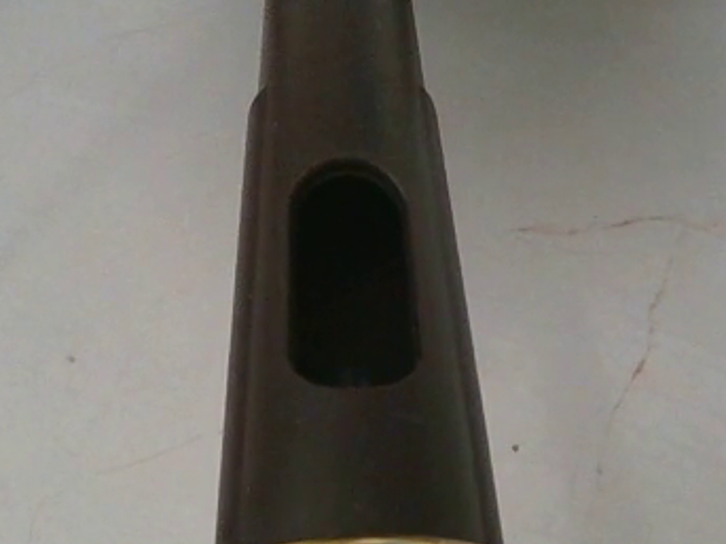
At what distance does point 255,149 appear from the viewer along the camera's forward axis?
92mm

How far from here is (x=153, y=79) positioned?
273 millimetres

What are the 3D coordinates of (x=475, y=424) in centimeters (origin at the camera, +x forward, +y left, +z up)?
(7.5, -1.0, -1.4)

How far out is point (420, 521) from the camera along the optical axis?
2.56 inches

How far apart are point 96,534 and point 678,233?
0.161 m

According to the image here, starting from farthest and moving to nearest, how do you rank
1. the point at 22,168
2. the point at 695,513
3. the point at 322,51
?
the point at 22,168 → the point at 695,513 → the point at 322,51

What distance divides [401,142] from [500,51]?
0.469 feet

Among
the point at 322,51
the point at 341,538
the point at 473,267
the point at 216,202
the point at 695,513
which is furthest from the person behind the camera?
the point at 216,202

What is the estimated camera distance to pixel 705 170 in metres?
0.185

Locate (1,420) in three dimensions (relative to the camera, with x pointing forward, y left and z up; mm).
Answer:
(241, 107, -44)

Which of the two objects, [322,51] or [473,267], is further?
[473,267]

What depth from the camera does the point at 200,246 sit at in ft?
0.776

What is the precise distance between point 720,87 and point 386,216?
0.452ft

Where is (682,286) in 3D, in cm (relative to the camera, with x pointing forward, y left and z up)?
(17.6, -6.8, -0.3)

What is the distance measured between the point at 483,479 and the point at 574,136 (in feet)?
0.475

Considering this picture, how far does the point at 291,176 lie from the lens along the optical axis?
0.280 feet

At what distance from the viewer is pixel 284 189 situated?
84 mm

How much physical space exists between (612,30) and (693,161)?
4.3 centimetres

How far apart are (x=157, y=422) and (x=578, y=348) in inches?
4.36

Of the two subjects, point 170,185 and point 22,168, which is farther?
point 22,168

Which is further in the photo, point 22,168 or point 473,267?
point 22,168

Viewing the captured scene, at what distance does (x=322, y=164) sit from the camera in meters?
0.086

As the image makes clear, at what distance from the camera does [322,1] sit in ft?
0.349
